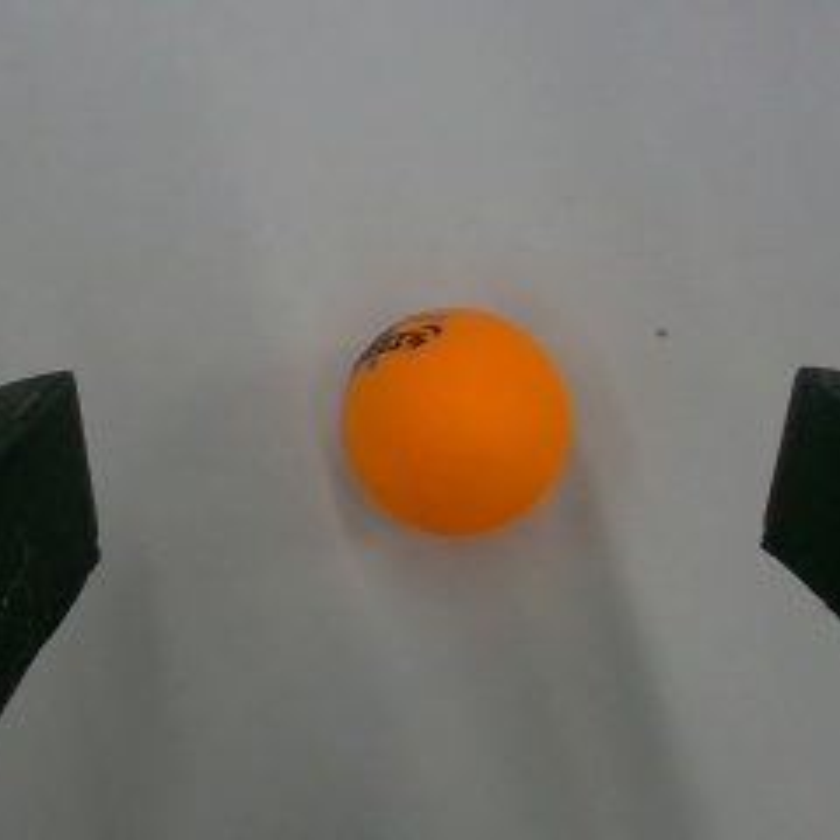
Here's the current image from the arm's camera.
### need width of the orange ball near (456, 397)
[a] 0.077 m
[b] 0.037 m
[b]

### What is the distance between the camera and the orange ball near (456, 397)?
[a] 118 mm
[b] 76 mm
[a]

